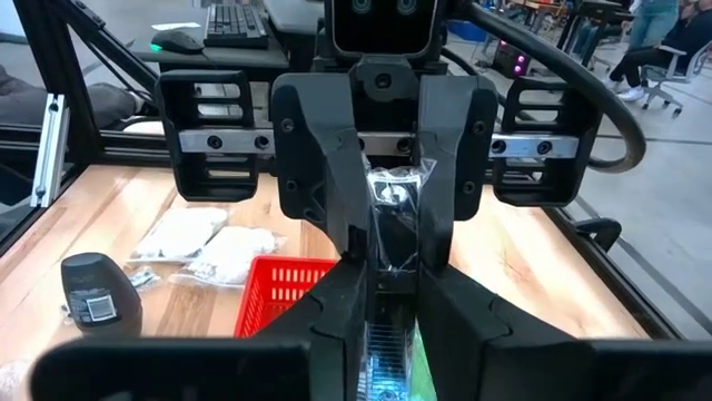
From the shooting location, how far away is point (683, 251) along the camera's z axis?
6.846 ft

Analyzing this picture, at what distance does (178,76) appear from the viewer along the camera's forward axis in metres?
0.147

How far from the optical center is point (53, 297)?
355 mm

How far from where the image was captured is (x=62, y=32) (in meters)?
0.447

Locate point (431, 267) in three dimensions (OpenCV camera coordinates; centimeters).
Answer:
(1.9, 1.6, 9.2)

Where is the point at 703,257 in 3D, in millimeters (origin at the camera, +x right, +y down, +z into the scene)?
(2002, 314, 2056)

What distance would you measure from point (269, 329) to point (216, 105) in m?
0.125

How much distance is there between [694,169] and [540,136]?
13.001ft

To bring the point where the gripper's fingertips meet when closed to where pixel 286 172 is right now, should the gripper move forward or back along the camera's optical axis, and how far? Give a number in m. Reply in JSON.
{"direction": "forward", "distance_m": 0.033}

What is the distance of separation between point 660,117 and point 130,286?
5130 millimetres

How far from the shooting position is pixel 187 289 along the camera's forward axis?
15.14 inches

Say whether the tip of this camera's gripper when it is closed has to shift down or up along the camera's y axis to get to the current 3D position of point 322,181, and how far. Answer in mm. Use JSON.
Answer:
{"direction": "up", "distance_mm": 27}

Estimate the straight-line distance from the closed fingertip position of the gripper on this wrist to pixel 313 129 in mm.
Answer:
50

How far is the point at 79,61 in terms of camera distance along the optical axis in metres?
0.476

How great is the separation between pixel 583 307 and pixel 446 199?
441 millimetres

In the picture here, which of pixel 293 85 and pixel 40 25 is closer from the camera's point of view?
pixel 293 85

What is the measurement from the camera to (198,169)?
0.166 m

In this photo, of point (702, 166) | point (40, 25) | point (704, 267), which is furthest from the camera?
point (702, 166)

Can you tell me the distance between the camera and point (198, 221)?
17.13 inches

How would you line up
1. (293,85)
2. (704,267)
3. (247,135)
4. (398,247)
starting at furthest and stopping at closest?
(704,267)
(247,135)
(293,85)
(398,247)

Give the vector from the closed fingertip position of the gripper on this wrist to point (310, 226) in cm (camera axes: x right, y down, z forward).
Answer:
(-7.3, 1.3, 38.5)

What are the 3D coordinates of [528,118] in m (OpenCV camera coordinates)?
(0.076, -0.037, 0.158)

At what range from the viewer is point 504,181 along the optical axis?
16.8 cm

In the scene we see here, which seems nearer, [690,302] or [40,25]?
[40,25]

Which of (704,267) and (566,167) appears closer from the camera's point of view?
(566,167)

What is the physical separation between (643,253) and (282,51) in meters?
2.232

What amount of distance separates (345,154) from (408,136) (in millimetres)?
55
